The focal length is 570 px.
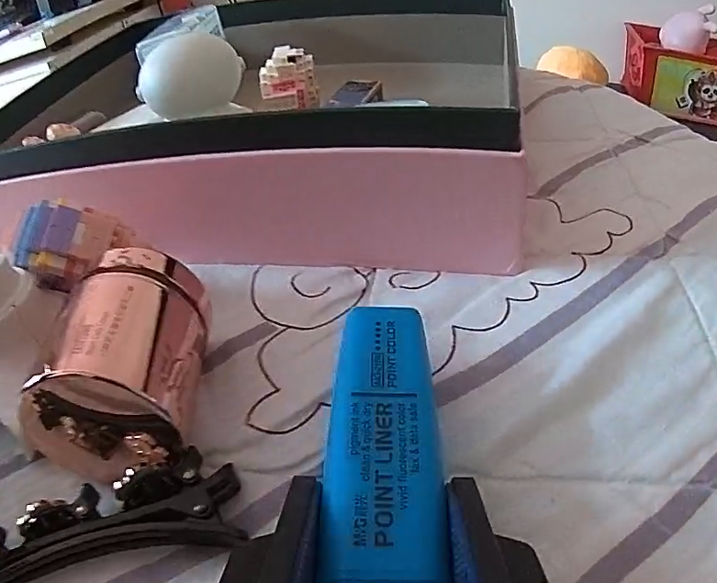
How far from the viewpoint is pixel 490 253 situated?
185mm

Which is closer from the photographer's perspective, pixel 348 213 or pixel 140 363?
pixel 140 363

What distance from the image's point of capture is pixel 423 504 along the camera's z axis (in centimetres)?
10.1

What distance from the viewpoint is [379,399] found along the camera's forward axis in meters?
0.123

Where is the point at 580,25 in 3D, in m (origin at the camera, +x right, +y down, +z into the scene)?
(0.511, -0.643, 1.161)

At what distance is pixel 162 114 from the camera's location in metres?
0.239

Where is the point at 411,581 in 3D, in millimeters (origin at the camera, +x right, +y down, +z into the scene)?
(9, 50, 88)

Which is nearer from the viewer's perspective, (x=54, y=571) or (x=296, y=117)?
(x=54, y=571)

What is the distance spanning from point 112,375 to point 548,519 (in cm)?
10.8

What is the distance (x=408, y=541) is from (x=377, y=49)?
0.351 metres

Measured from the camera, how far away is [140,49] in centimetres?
29.4

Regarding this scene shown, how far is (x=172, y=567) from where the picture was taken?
0.119 metres

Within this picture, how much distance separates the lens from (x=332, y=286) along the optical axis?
0.193 metres

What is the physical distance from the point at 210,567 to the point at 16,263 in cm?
11.0

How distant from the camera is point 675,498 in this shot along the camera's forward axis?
115 mm

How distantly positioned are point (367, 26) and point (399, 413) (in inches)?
12.63

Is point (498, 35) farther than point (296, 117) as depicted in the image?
Yes
